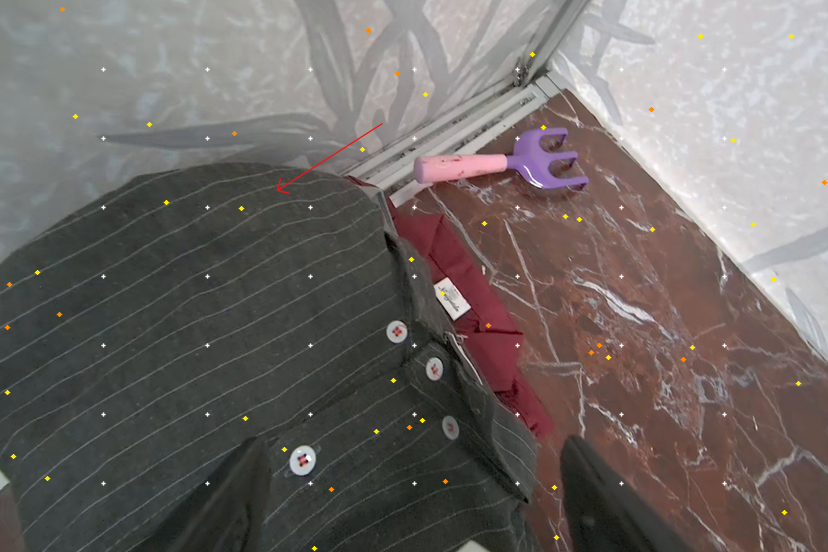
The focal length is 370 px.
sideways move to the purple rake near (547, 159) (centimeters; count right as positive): 15.3
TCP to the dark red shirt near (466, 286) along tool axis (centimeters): 21.7
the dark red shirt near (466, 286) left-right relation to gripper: right
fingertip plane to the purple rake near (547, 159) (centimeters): 34.8
